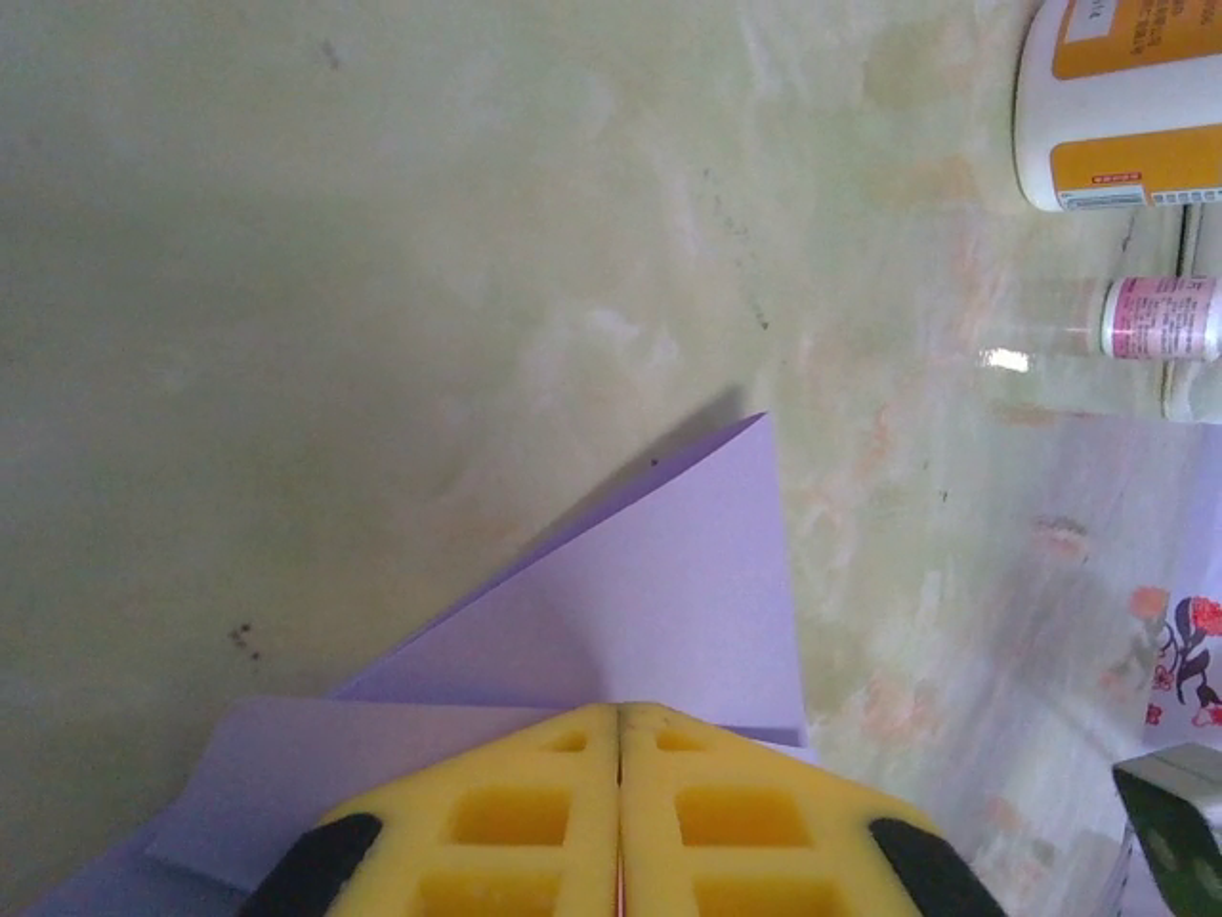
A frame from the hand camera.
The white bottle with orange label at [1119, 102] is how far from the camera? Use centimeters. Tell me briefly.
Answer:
Looks like 15.7 cm.
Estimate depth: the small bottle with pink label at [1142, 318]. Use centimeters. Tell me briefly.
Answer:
25.7 cm, roughly.
